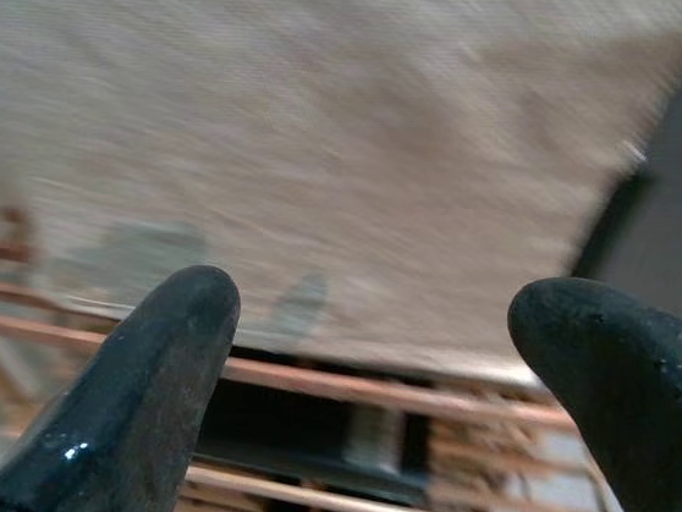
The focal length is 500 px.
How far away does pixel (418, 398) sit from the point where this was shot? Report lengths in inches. 11.7 in
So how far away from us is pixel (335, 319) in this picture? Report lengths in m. 0.276 m
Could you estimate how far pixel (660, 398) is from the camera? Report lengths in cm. 6.5 cm
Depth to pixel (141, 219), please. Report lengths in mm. 255 mm
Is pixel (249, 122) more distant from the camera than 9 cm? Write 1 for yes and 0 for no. 1
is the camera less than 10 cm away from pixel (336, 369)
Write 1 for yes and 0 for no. 0
